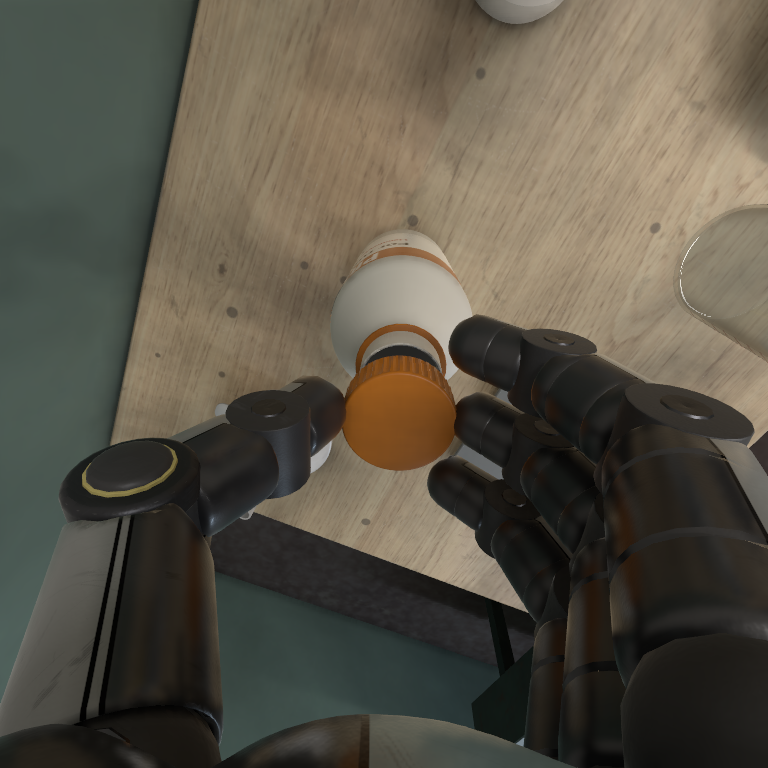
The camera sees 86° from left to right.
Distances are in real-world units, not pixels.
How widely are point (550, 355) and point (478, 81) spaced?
0.303m

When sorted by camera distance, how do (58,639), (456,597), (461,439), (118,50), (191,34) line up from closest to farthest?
(58,639) < (461,439) < (118,50) < (191,34) < (456,597)

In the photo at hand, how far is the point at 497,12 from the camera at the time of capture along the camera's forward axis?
0.285m

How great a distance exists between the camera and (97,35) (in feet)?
0.774

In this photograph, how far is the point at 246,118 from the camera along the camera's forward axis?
1.094 feet

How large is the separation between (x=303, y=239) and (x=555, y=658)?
0.356m

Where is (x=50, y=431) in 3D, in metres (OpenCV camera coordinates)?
(-0.292, 0.042, 0.361)

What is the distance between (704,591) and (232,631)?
207.0 centimetres

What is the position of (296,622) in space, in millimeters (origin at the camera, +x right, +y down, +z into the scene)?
(-397, 1083, 1873)

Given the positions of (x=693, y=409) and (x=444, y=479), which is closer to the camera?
(x=693, y=409)

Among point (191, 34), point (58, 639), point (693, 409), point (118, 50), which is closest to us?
point (58, 639)

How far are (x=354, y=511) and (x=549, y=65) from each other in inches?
18.75

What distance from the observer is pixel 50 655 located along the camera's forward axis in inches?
2.38

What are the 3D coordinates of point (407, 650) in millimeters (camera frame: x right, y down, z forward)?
(114, 1290, 1996)

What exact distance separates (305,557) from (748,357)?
70.36 inches

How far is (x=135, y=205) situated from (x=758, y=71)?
49.2 cm

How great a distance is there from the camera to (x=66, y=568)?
0.074 meters

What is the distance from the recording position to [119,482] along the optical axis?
0.294ft

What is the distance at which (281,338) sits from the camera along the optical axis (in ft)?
1.366

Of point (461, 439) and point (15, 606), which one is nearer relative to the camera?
point (461, 439)

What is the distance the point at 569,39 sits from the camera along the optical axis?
303mm

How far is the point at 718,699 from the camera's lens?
0.038 m

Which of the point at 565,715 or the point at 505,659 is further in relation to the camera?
the point at 505,659
